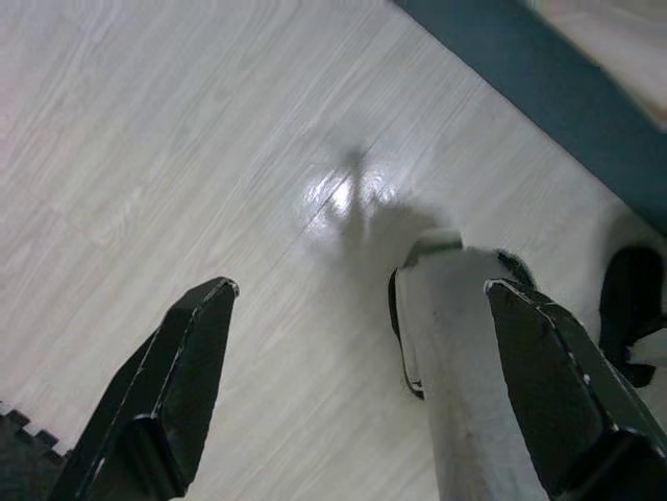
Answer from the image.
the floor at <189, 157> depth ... 57.2 centimeters
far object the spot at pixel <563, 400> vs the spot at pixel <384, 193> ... the spot at pixel <384, 193>
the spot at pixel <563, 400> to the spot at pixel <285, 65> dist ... 56.6 centimeters
